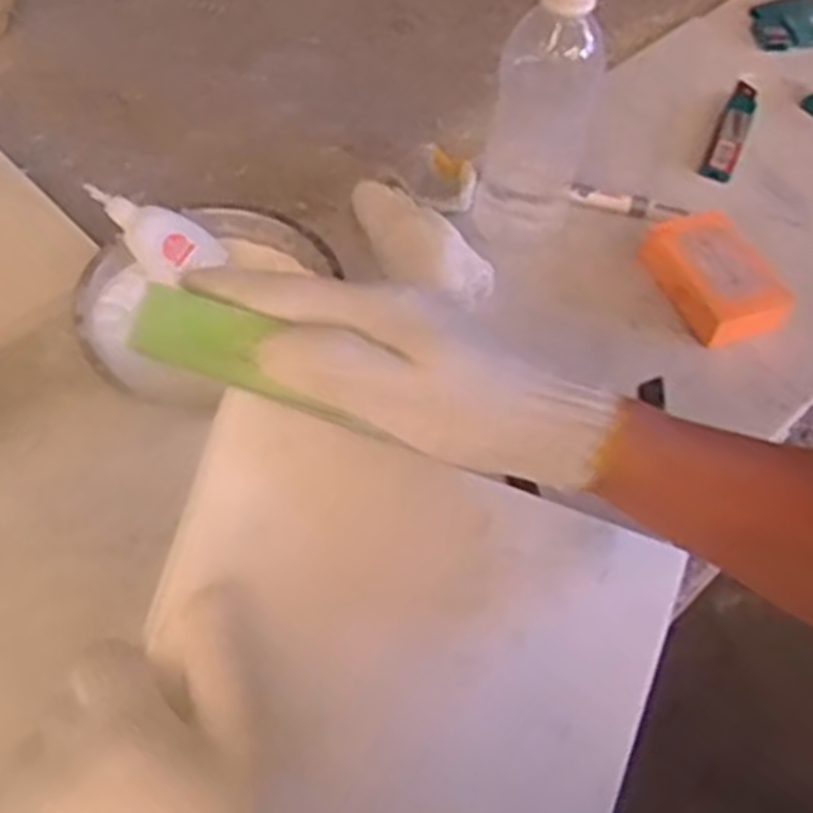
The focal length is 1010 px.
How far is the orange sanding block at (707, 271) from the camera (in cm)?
69.6
